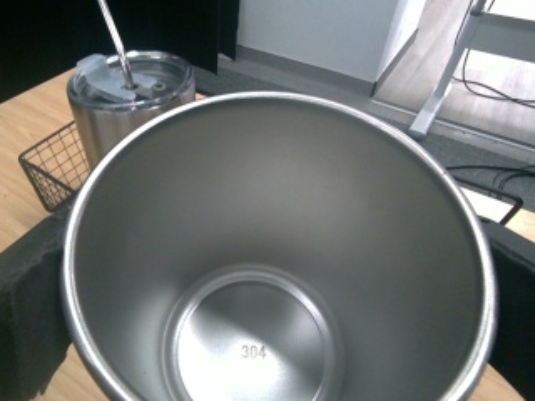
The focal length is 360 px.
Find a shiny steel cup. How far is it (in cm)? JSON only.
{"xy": [278, 274], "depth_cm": 11.6}
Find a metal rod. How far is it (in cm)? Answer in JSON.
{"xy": [126, 62], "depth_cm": 25.0}
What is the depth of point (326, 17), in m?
1.71
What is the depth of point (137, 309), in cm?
9.0
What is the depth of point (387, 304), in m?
0.09
